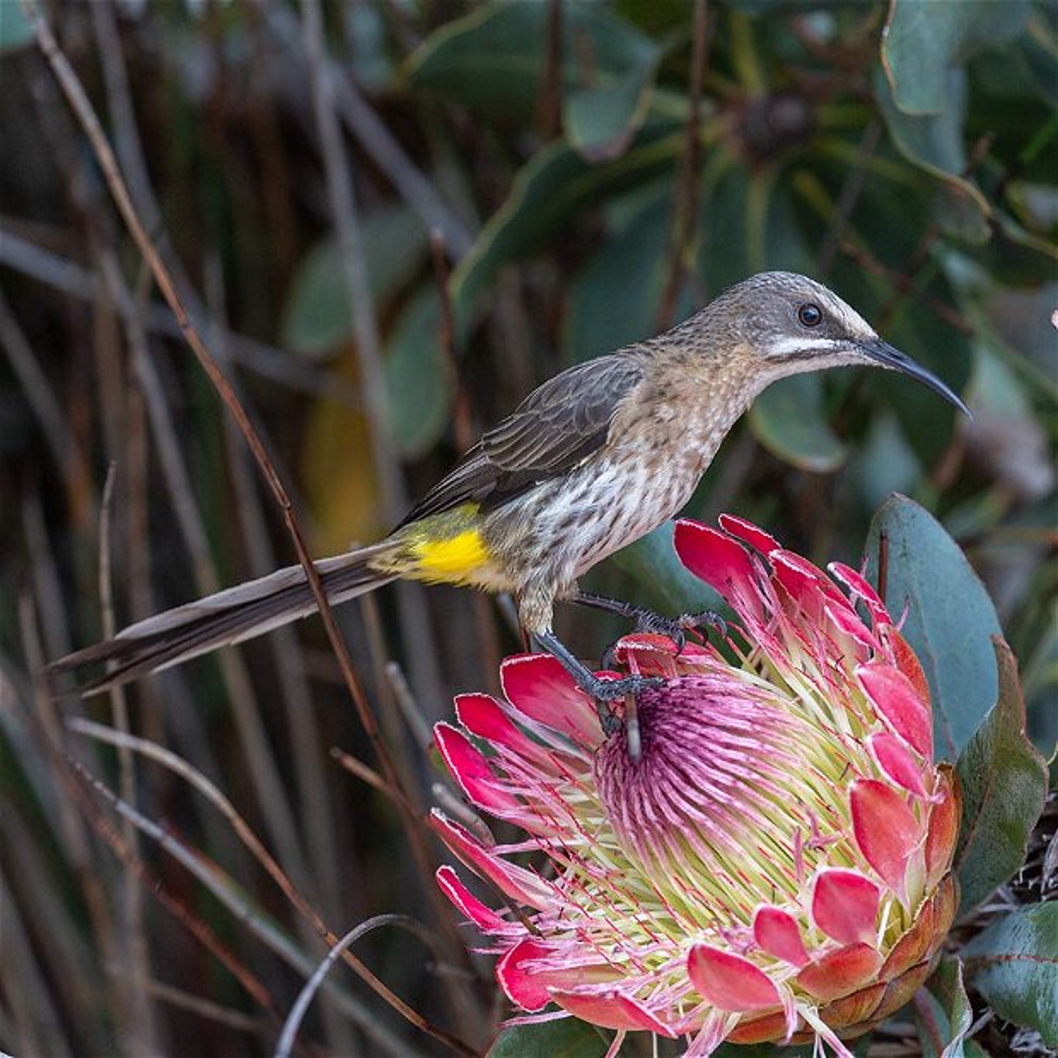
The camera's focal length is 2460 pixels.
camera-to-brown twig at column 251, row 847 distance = 60.6 cm
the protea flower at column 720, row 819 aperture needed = 12.0 cm
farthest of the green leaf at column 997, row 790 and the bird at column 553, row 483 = The bird
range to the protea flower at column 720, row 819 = 59.1 cm
